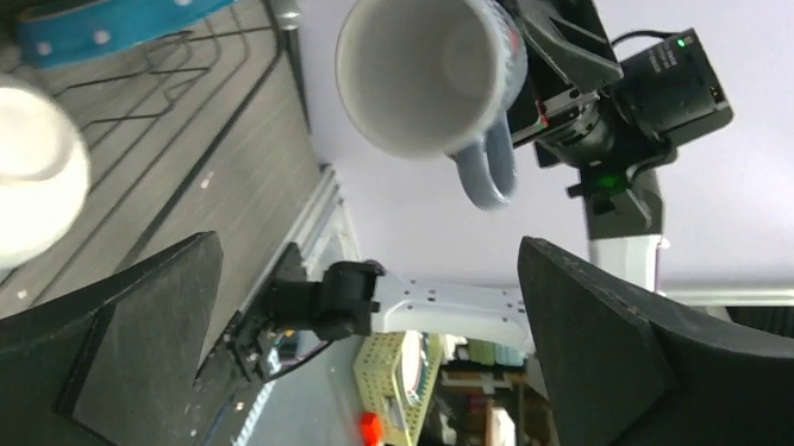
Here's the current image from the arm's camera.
In a horizontally flipped, selfie-style version of this photo, is the dish rack at x=147, y=96 on the left or right?
Options: left | right
right
Were the dish rack at x=147, y=96 exchanged with an item placed at the very middle of the picture, in which direction, right or left, would the item be carried?
Options: left | right
left
